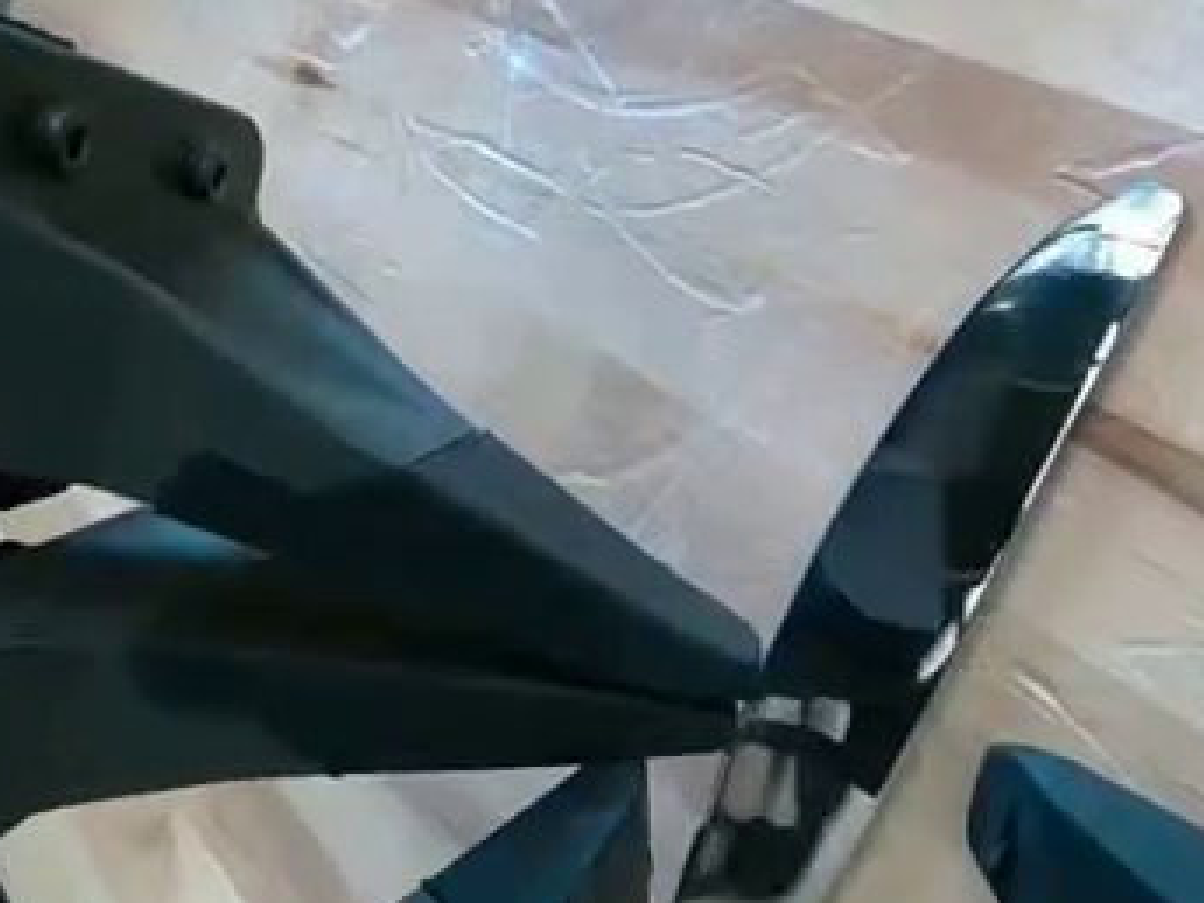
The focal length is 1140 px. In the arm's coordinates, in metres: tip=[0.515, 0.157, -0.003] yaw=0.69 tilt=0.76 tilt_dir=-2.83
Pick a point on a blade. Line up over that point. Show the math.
Blade: at (936, 502)
Going straight down, the gripper lands at: (908, 777)
Gap right in the image ≈ 0.002 m
Gap up in the image ≈ 0.028 m
Image right, in the arm's axes = (cos(yaw), sin(yaw)) = (cos(0.69), sin(0.69)) = (0.771, 0.637)
Image up, in the arm's axes = (-sin(yaw), cos(yaw)) = (-0.637, 0.771)
Move = gap right × image right + gap up × image up = 0.002 × (0.771, 0.637) + 0.028 × (-0.637, 0.771) = (-0.016, 0.023) m
Target = tip + move = (0.515, 0.157) + (-0.016, 0.023) = (0.499, 0.180) m
Length of the move = √((-0.016)² + 0.023²) = 0.028 m
Lined up before the move (within 0.02 m)? 0.028 ≥ 0.02, so no
